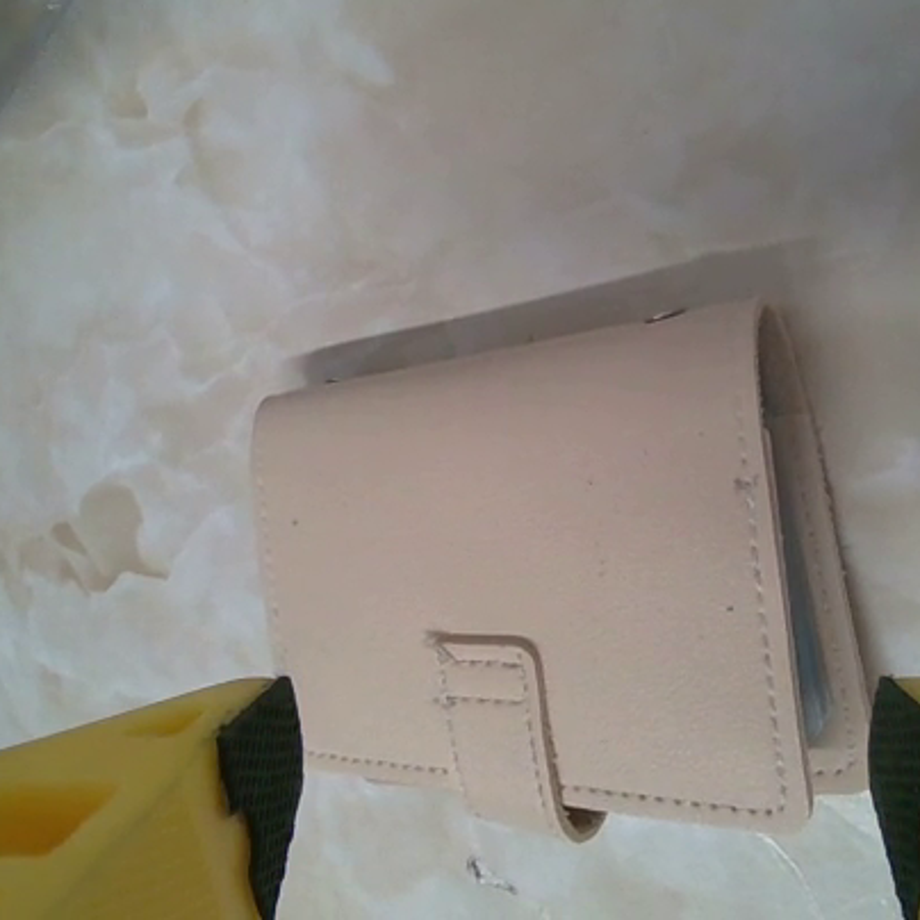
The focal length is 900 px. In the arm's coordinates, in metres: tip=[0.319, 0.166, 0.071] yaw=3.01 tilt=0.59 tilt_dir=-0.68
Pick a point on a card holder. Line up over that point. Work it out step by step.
Card holder: pixel (559, 600)
Going straight down, the gripper lands at: (717, 599)
Gap right in the image ≈ -0.026 m
Gap up in the image ≈ -0.005 m
Image right, in the arm's axes = (cos(yaw), sin(yaw)) = (cos(3.01), sin(3.01)) = (-0.991, 0.131)
Image up, in the arm's axes = (-sin(yaw), cos(yaw)) = (-0.131, -0.991)
Move = gap right × image right + gap up × image up = -0.026 × (-0.991, 0.131) + (-0.005) × (-0.131, -0.991) = (0.026, 0.002) m
Goal = tip + move = (0.319, 0.166) + (0.026, 0.002) = (0.345, 0.168) m
Length of the move = √(0.026² + 0.002²) = 0.026 m
Lined up before moving (within 0.02 m)? 0.026 ≥ 0.02, so no
